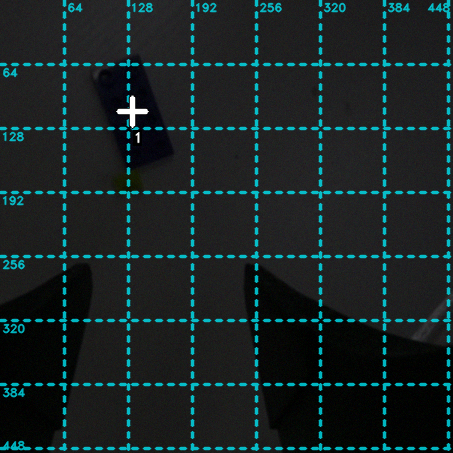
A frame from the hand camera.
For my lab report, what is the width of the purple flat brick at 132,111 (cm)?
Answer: Maybe 3.2 centimetres.
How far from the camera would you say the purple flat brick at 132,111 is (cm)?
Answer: Maybe 22.2 centimetres.
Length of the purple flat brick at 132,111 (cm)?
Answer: Approximately 6.2 centimetres.
